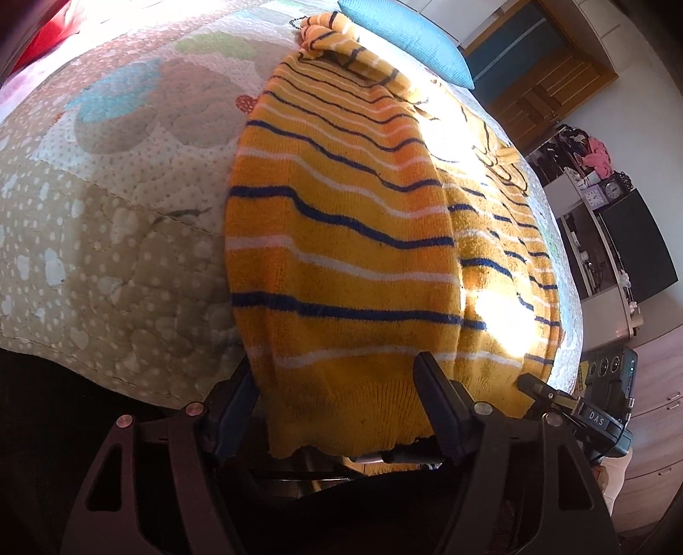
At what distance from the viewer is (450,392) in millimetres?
82

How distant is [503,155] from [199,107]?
16.58 inches

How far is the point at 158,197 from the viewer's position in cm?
8.6

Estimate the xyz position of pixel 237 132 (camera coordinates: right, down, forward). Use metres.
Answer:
(-0.052, -0.078, 0.110)

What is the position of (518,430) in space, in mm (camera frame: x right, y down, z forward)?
(58, 47, 61)

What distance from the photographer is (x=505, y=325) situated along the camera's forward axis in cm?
15.6

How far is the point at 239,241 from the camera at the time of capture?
94 millimetres

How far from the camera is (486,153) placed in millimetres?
292

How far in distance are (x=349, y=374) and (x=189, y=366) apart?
0.247ft

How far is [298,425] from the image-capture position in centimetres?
10.9

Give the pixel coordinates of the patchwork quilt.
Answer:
(107,239)

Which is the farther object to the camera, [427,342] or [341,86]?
[341,86]

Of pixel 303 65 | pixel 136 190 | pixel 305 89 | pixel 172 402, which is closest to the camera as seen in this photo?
pixel 136 190

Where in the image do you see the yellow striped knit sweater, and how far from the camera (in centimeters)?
[341, 239], 11.7 centimeters

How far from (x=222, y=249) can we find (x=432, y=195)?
4.66 inches

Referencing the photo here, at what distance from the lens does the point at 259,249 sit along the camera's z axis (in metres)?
0.095

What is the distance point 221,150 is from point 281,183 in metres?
0.037

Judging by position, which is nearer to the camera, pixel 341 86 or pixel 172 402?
pixel 172 402

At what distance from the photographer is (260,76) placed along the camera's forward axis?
156 mm

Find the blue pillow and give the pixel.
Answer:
[409,39]
